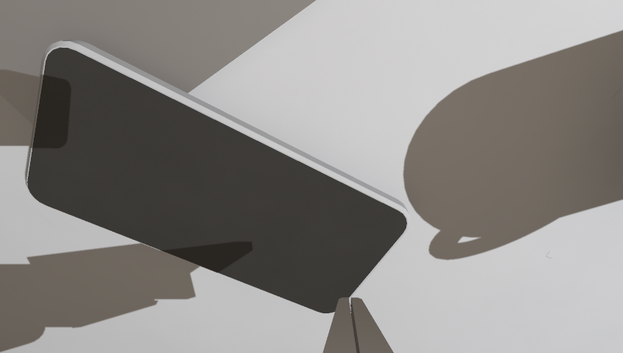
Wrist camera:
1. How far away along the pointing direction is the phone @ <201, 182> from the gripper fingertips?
4.6 cm
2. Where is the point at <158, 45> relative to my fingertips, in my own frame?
left: 6.8 cm, up: 6.9 cm, forward: 5.4 cm
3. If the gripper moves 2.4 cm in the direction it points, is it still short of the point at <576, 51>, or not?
yes
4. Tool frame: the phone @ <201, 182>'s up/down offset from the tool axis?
up: 1.7 cm
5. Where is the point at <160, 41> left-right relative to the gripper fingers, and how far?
left: 6.7 cm
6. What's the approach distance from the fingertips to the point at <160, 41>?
5.4 cm
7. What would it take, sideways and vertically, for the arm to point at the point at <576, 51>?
right: 8.5 cm, up: 6.7 cm
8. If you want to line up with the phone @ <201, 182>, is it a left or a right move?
left
